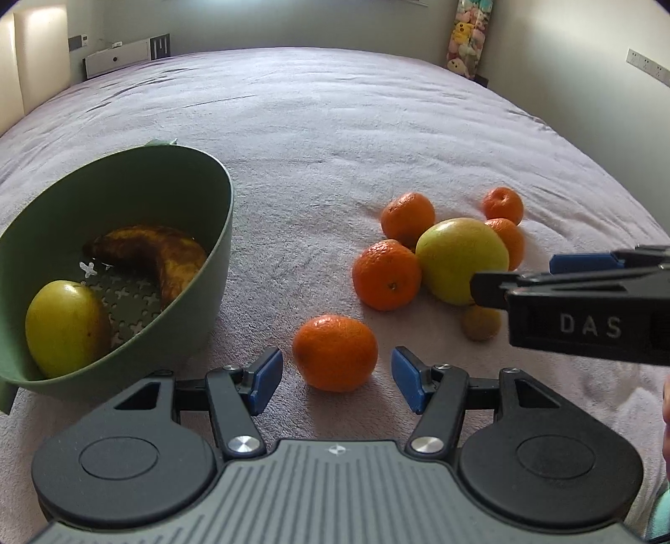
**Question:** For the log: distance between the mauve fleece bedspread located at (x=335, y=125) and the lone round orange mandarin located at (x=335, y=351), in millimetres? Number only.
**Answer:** 377

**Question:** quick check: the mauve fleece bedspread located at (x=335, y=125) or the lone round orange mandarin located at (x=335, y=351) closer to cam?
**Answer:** lone round orange mandarin

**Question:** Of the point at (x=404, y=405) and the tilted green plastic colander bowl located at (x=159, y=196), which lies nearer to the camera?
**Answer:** point at (x=404, y=405)

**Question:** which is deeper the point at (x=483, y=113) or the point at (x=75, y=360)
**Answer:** point at (x=483, y=113)

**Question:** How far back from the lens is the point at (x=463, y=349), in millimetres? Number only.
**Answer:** 193

